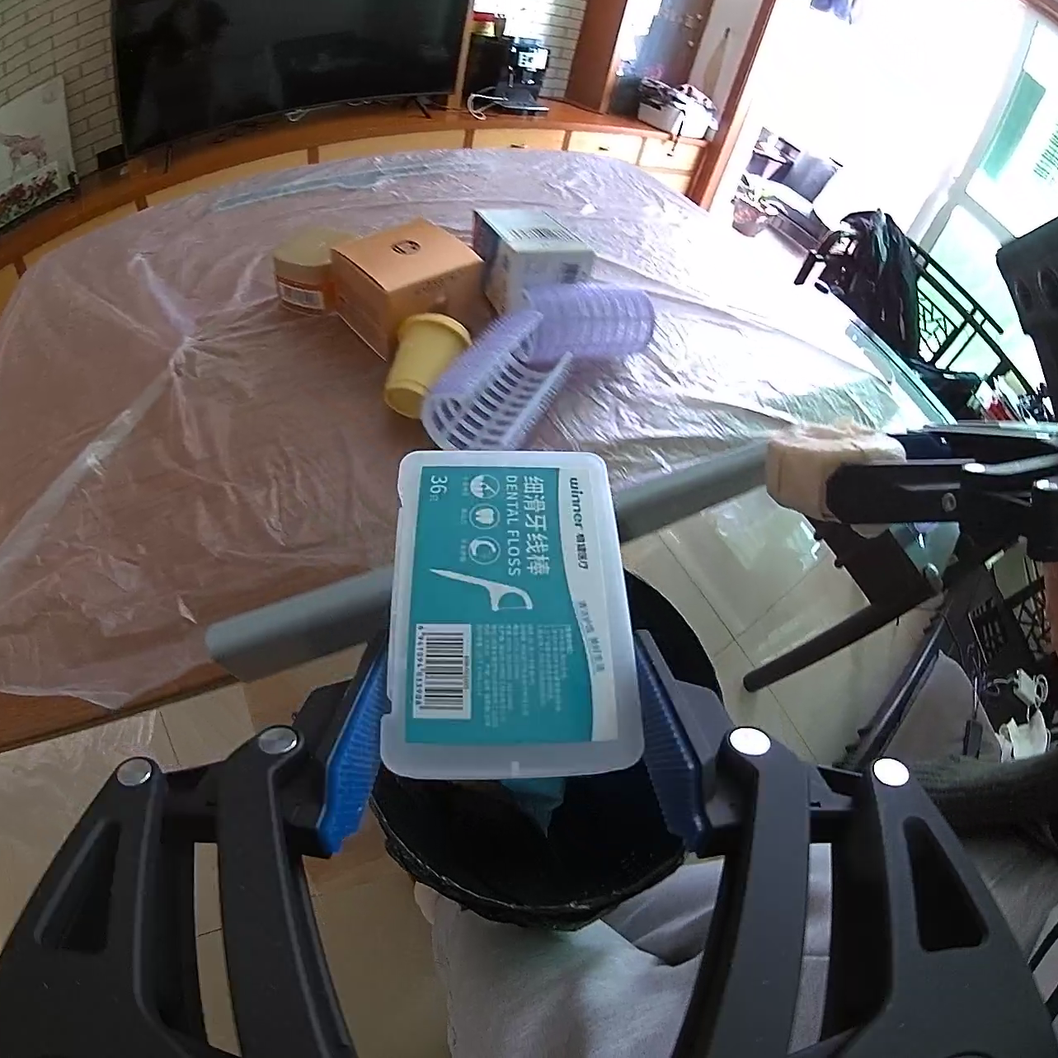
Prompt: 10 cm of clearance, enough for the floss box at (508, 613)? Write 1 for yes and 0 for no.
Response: 1

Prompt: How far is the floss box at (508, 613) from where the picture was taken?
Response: approximately 4 in

